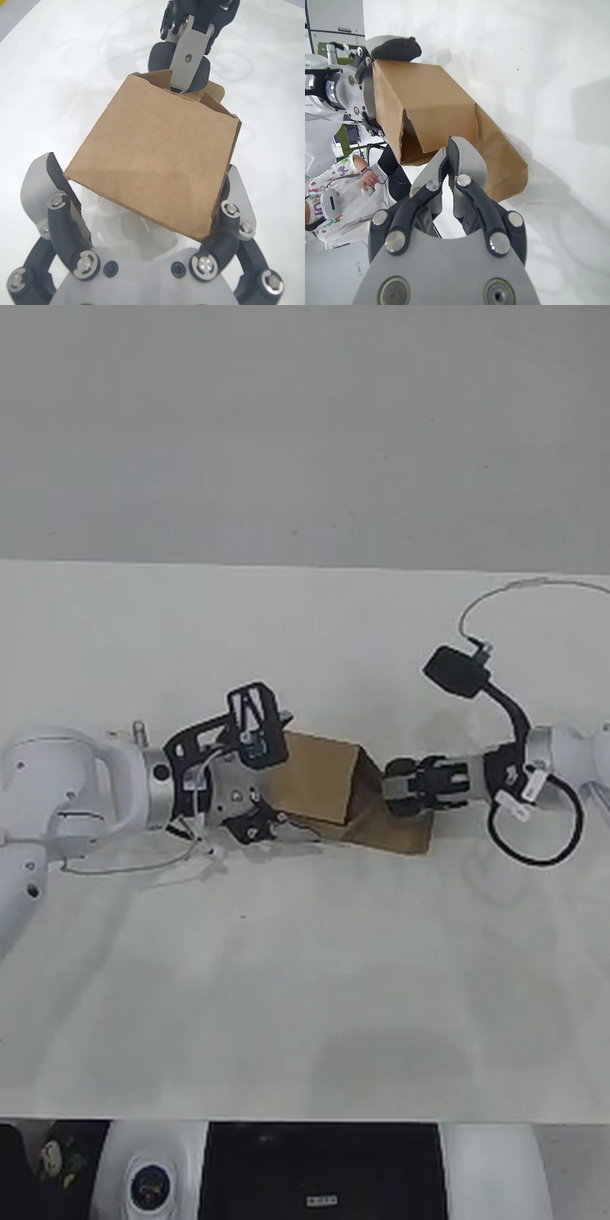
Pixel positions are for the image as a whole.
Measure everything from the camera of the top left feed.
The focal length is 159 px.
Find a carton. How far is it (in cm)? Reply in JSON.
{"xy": [156, 153], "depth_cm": 9.5}
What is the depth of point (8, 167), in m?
0.164
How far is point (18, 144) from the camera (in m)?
0.174
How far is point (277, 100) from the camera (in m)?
0.216
